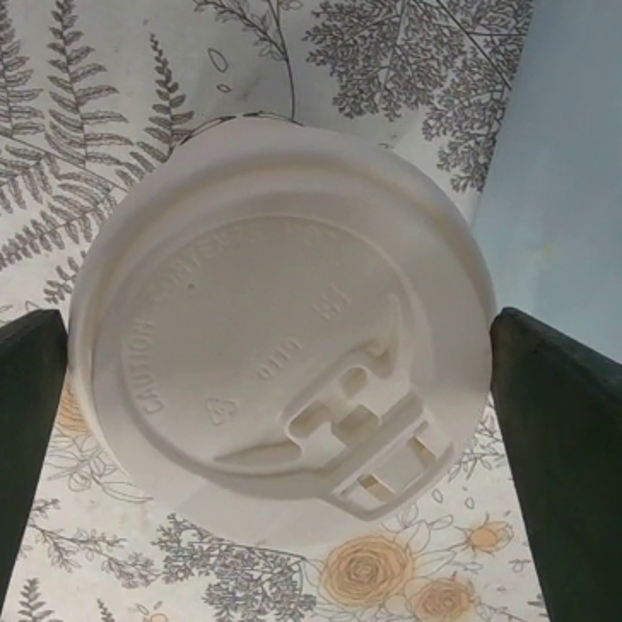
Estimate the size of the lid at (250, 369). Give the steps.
Actual size ≈ 8.6 cm
Edge pixels: (137, 483), (435, 185)
Size in the image = √((435 − 137)² + (483 − 185)²) = 421 px
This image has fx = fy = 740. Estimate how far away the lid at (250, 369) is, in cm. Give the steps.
Distance = focal length × actual size ÷ size in the image = 740 × 8.6 ÷ 421 = 15.1 cm
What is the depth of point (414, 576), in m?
0.323
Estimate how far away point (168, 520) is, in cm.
29.7
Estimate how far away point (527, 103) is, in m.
0.235
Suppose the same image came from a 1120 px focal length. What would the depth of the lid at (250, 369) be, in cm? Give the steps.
Distance = focal length × actual size ÷ size in the image = 1120 × 8.6 ÷ 421 = 22.9 cm
